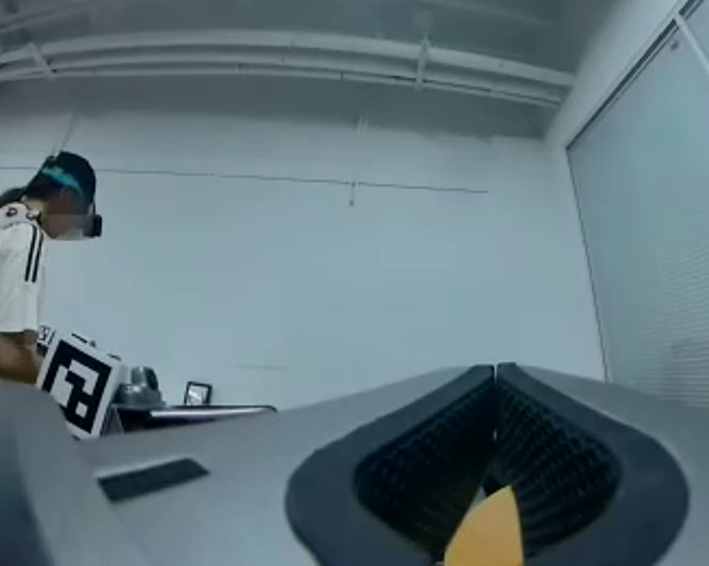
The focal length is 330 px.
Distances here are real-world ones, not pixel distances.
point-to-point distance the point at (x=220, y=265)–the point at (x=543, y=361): 196 centimeters
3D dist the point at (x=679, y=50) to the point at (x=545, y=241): 137 centimeters
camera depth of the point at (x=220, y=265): 210 centimeters
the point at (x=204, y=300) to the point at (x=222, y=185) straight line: 73 centimeters
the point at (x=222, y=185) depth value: 221 centimeters
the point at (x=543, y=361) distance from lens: 167 centimeters
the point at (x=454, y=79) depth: 173 centimeters
